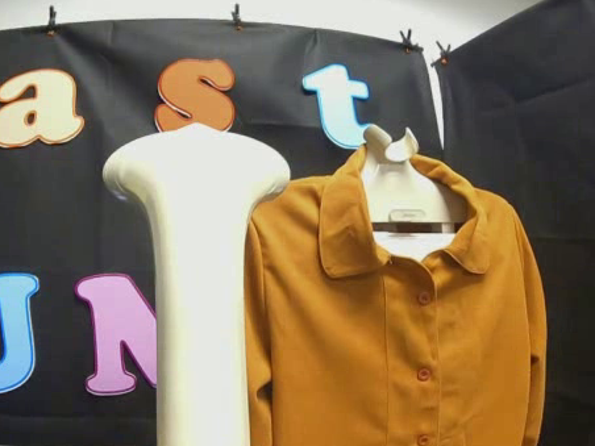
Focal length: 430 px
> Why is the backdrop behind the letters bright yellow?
The backdrop isn't yellow; it's black.
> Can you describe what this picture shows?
A collared, buttoned garment hangs on a white hanger beside a tall white object, in front of a black backdrop decorated with colorful letters.
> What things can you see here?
I can see an orange-brown shirt, a white hanger, a tall white post-like object, colorful letters, black cloth and small dark clips.
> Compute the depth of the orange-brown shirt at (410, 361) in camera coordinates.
18.1 in
